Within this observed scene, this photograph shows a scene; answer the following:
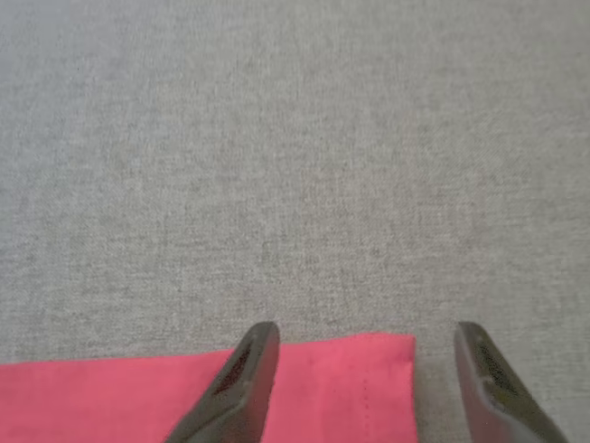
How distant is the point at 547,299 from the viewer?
128 mm

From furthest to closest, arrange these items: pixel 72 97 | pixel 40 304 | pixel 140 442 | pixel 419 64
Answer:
pixel 72 97 > pixel 419 64 > pixel 40 304 > pixel 140 442

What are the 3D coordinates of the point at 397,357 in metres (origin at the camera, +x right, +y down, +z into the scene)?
(0.030, 0.040, 0.124)

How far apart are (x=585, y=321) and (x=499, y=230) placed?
1.55 inches

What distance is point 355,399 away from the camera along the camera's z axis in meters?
0.121

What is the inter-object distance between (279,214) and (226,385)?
7.9cm

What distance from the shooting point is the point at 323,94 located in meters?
0.178

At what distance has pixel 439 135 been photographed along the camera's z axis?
0.529 ft

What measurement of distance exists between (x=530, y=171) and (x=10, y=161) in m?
0.192

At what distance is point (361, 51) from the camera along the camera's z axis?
186 millimetres

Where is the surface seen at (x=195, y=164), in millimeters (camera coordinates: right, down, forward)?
(-35, -20, 173)

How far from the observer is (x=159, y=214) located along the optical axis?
6.49 inches

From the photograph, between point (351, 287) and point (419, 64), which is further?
point (419, 64)

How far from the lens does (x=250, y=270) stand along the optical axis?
14.9 cm

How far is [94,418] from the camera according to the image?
131mm

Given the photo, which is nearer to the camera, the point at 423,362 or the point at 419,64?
the point at 423,362

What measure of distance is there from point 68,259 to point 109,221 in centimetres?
1.9

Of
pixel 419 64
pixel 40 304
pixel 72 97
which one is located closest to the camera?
pixel 40 304

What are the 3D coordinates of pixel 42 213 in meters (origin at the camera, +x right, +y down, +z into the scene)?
(-0.089, -0.002, 0.174)

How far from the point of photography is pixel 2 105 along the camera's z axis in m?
0.206

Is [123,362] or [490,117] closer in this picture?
[123,362]

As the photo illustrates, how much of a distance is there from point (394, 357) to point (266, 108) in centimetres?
10.5

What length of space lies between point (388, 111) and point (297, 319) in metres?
0.084
